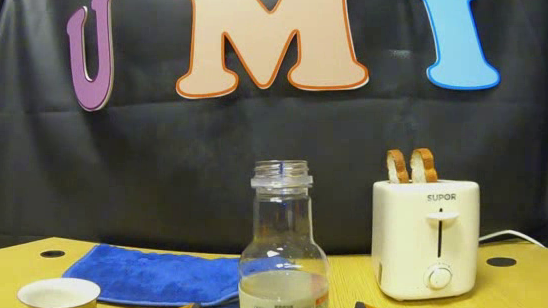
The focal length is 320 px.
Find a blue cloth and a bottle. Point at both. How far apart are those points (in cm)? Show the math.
Blue cloth: pixel (145, 279), depth ≈ 39.1 cm
Bottle: pixel (282, 259), depth ≈ 18.9 cm
Difference in the image plane ≈ 22.3 cm
Depth difference = 39.1 - 18.9 = 20.2 cm
Distance = √(difference in the image plane² + depth difference²) = √(22.3² + 20.2²) = 30.1 cm
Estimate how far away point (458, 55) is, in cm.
54.7
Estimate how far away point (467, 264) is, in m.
0.345
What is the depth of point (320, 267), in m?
0.196
